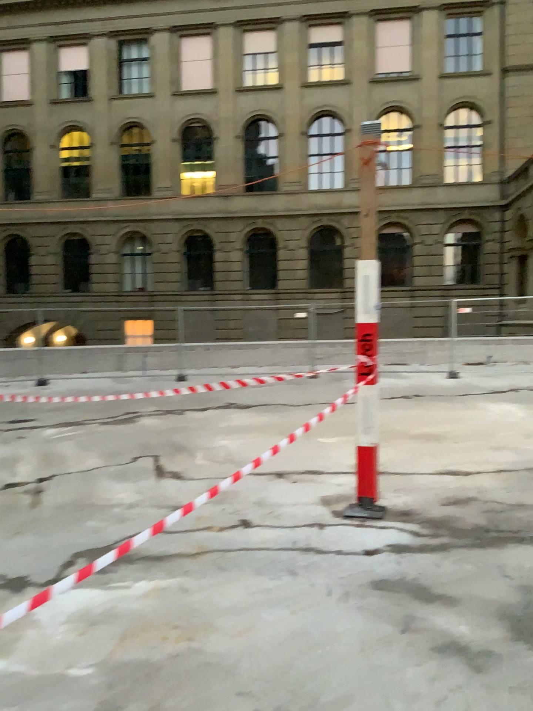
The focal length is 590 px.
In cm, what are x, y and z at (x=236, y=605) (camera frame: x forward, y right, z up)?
(321, -16, -140)

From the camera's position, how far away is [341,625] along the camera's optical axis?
295 cm

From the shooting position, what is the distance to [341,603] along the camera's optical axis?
3.18 metres

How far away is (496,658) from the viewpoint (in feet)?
8.65

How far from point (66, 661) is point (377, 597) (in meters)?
1.62

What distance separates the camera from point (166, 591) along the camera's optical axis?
3422 mm

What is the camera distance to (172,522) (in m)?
4.56

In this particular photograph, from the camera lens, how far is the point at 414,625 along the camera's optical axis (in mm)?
2924

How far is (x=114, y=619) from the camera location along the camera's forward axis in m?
3.13

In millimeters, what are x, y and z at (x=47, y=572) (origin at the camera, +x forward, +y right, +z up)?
(3744, -1384, -1423)

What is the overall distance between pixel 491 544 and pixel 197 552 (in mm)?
1969

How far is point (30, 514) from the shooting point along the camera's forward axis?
4.72 m

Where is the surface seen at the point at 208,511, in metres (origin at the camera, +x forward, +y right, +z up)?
(4.77, -0.46, -1.32)

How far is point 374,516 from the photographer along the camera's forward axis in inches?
178
